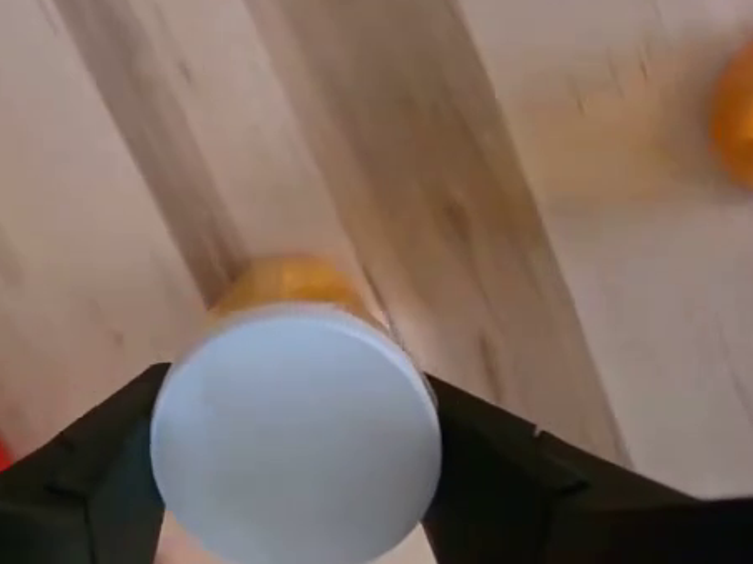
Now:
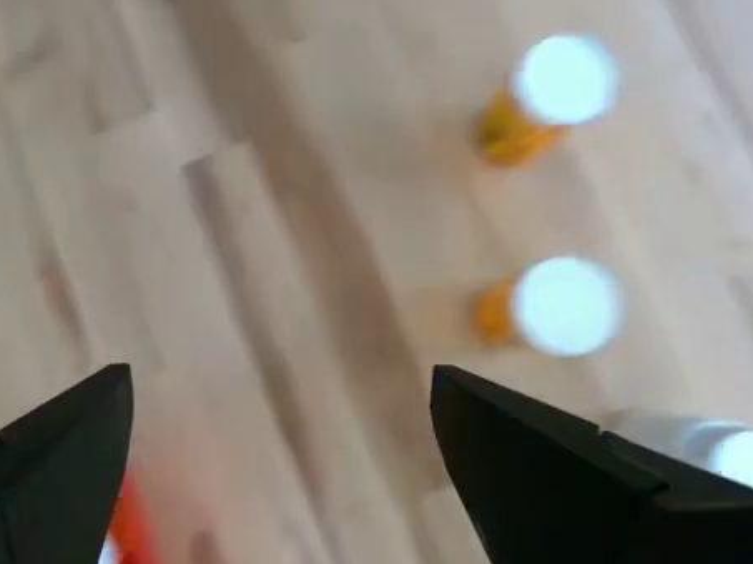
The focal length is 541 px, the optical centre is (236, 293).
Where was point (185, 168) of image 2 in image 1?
out of view
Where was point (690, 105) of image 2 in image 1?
out of view
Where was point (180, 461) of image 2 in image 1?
hidden
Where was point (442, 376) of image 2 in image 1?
on the gripper
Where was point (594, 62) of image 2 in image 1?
out of view
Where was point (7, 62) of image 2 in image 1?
out of view
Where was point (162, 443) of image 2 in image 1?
[48, 405]
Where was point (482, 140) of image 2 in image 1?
out of view
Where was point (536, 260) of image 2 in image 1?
out of view
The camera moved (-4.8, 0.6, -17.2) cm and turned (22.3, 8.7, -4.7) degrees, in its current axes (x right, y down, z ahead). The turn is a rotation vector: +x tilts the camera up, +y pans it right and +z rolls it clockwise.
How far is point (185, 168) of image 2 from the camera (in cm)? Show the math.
Same point in image 1: out of view, so can't triangulate
Estimated depth ~ 33.0 cm
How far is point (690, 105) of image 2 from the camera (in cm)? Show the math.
Same point in image 1: out of view, so can't triangulate
Estimated depth ~ 31.4 cm
